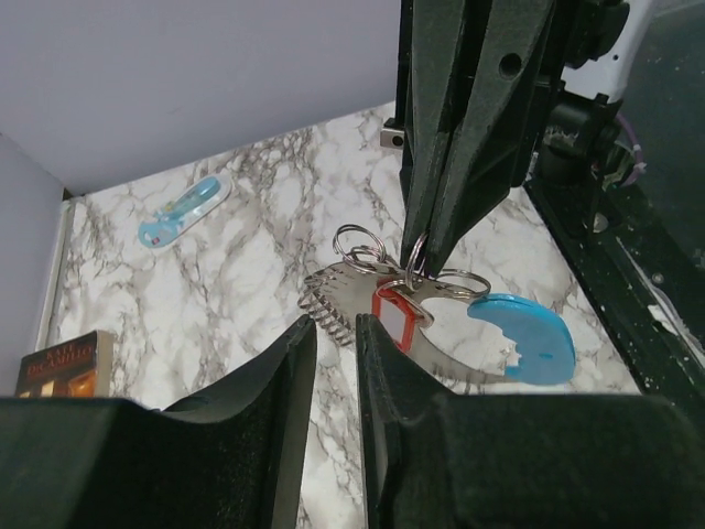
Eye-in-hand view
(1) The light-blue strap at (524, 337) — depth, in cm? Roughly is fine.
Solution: 20 cm
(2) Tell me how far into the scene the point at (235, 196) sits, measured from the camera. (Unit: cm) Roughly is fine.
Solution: 70 cm
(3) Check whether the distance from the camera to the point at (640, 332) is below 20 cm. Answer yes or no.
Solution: No
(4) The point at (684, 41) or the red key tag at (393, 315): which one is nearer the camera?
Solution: The red key tag at (393, 315)
